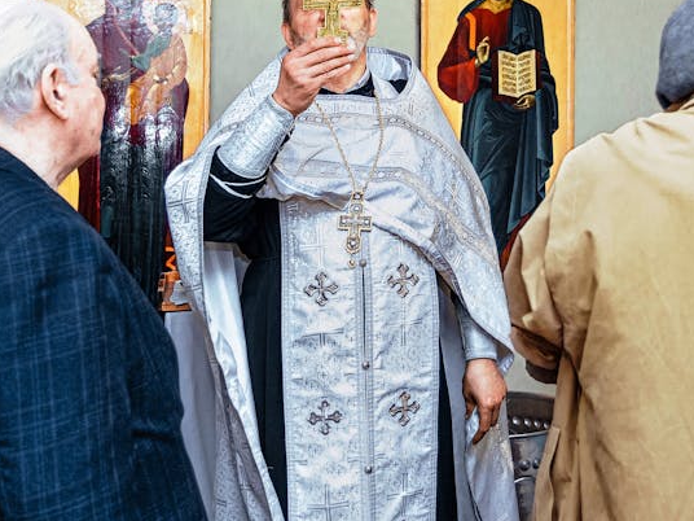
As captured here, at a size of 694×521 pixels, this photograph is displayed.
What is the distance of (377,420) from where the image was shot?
2.78 m

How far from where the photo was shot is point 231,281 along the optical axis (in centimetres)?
288

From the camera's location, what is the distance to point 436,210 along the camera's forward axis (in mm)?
2857

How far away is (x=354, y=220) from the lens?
2.79 meters

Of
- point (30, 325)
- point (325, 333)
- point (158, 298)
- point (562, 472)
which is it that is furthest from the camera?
point (158, 298)

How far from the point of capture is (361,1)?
2790mm

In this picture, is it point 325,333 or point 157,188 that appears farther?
point 157,188

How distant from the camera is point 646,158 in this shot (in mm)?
1669

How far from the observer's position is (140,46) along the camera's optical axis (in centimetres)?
402

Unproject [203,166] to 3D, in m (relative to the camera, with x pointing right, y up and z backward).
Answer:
(-0.33, 0.22, -2.68)

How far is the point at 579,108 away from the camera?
158 inches

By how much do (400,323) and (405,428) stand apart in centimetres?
26

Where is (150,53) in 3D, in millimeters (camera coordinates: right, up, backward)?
(-683, 720, -4020)

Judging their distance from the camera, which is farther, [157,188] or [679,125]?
[157,188]

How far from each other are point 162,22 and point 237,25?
0.26 meters

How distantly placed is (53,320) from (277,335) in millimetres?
1358

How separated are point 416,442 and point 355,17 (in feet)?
3.47

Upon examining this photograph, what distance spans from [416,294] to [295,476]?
526 mm

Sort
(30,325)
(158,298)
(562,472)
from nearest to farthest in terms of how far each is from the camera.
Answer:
(30,325), (562,472), (158,298)

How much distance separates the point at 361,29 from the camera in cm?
285

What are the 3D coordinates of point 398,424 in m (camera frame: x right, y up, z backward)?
(0.12, -0.40, -2.80)

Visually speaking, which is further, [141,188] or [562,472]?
[141,188]

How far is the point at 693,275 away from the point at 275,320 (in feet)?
4.48
